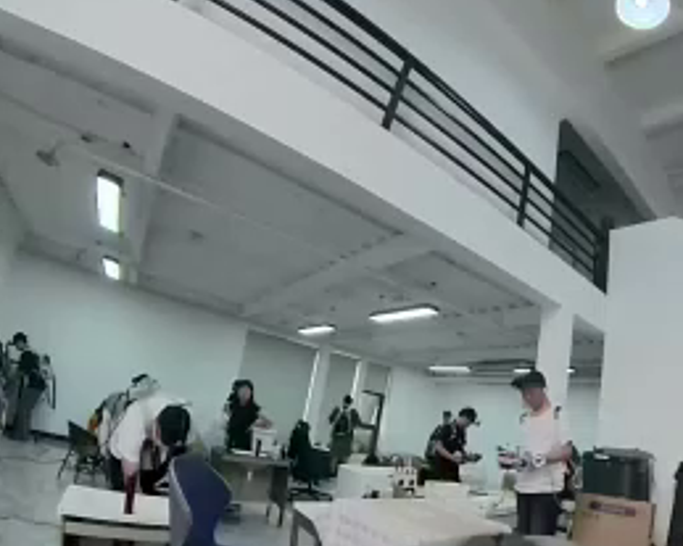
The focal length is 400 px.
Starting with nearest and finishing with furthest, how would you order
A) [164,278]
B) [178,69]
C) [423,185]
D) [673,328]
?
[178,69], [423,185], [673,328], [164,278]

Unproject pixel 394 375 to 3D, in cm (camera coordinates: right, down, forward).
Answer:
(76.5, 158.8, 608.0)

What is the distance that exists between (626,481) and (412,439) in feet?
13.229

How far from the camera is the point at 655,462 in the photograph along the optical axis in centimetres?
260.9

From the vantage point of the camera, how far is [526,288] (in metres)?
3.115

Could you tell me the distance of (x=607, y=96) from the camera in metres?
4.554

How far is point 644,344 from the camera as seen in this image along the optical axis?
3.182 m

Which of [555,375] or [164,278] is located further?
[164,278]

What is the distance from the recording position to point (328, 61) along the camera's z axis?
268.7 cm

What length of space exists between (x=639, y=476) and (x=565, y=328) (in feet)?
4.984

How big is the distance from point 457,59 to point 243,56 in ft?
7.045

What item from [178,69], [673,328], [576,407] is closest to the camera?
[178,69]

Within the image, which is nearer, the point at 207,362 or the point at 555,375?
the point at 555,375

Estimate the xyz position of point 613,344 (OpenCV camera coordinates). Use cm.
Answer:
(282.0, 70.1, 347.6)

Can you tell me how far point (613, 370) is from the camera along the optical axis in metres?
3.360

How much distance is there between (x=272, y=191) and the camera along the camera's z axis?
130.74 inches

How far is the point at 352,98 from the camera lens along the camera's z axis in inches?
108.30

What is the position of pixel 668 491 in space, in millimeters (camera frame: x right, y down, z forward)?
(2827, 1975, 2386)

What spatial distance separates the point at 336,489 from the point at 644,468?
4.397 m

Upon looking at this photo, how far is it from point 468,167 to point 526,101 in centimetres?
167.1

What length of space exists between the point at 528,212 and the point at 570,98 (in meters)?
1.725

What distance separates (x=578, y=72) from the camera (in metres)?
4.215

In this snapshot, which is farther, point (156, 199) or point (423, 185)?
point (156, 199)
